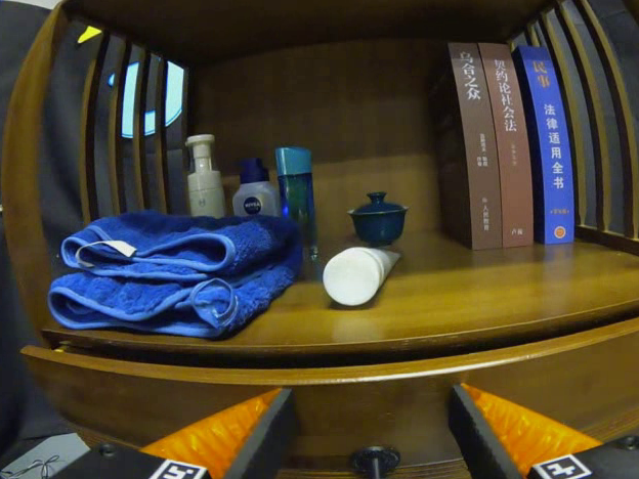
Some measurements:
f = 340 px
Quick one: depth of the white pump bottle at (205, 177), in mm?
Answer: Depth: 352 mm.
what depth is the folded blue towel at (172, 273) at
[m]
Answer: Roughly 0.178 m.
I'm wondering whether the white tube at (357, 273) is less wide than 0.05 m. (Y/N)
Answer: Y
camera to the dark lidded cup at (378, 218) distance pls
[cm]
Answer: The camera is 37.6 cm from the dark lidded cup at (378, 218).
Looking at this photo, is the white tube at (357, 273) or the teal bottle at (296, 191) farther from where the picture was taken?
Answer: I think the teal bottle.
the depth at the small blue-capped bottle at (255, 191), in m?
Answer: The small blue-capped bottle at (255, 191) sits about 0.375 m away.
